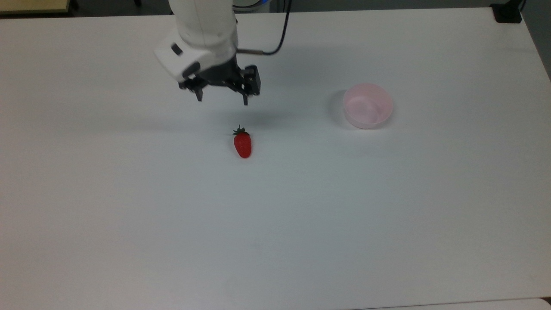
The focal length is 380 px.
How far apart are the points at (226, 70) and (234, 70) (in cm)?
2.5
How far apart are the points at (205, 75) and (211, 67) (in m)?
0.029
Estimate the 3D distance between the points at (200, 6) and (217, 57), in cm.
10.6
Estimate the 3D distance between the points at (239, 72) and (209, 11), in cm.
18.7
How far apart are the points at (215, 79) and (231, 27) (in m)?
0.110
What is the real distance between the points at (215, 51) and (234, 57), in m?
0.068
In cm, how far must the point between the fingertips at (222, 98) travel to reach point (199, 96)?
4.5
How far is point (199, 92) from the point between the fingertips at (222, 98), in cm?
5.0
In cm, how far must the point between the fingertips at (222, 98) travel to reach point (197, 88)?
6.6
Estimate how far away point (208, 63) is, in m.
0.586
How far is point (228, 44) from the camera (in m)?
0.573
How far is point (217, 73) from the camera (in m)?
0.629
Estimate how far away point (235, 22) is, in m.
0.571
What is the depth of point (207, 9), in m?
0.493
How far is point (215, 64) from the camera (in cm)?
61.3
